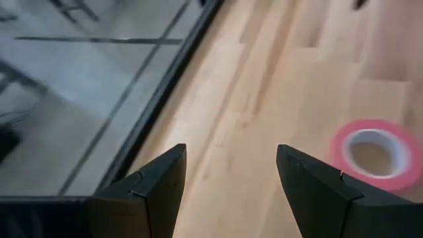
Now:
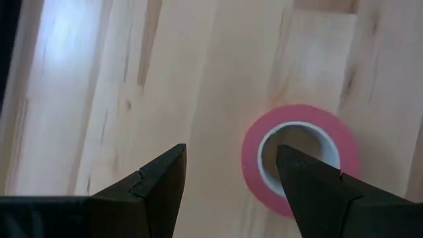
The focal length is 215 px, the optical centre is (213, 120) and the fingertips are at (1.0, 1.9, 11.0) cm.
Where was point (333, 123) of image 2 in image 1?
[398, 130]
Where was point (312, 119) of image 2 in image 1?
[382, 127]
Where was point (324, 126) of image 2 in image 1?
[391, 131]
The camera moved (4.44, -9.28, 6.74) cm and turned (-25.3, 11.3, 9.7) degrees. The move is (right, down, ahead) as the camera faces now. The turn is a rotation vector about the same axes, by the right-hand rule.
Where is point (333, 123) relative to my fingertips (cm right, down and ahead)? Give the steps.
Match in image 1: (398, 130)
Lens distortion: small
Without the rotation = (398, 130) rotated by (25.3, -11.3, -9.7) degrees = (340, 8)
Disparity in y = 8 - 123 = -115 px
Pixels from centre = 8 - 120 = -112 px
Depth = (focal length * move down - pixels from centre * move ahead) / disparity = (215 * (-9.28) - (-112) * 6.74) / (-115) = (-1995.2 - (-754.88)) / (-115) = -1240.32 / (-115) = 10.8 cm
Right of the camera = (x - centre x) * depth / focal length = (333 - 213) * 10.8 / 215 = 6.0 cm
Down from the camera = (y - centre y) * depth / focal length = (123 - 120) * 10.8 / 215 = 0.2 cm
Offset = (right, down, depth) - fingertips = (6.0, 0.2, 10.8) - (1.0, 1.9, 11.0) = (5.0, -1.7, -0.2) cm
Between the fingers? no
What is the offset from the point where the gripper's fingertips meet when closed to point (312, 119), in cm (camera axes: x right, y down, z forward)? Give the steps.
Match in image 1: (382, 127)
Lens distortion: small
Without the rotation = (382, 127) rotated by (25.3, -11.3, -9.7) degrees = (327, 7)
Disparity in y = 7 - 119 = -112 px
Pixels from centre = 7 - 120 = -113 px
Depth = (focal length * move down - pixels from centre * move ahead) / disparity = (215 * (-9.28) - (-113) * 6.74) / (-112) = (-1995.2 - (-761.62)) / (-112) = -1233.58 / (-112) = 11.0 cm
Right of the camera = (x - centre x) * depth / focal length = (312 - 213) * 11.0 / 215 = 5.1 cm
Down from the camera = (y - centre y) * depth / focal length = (119 - 120) * 11.0 / 215 = -0.1 cm
Offset = (right, down, depth) - fingertips = (5.1, -0.1, 11.0) - (1.0, 1.9, 11.0) = (4.1, -2.0, 0.0) cm
Between the fingers? maybe
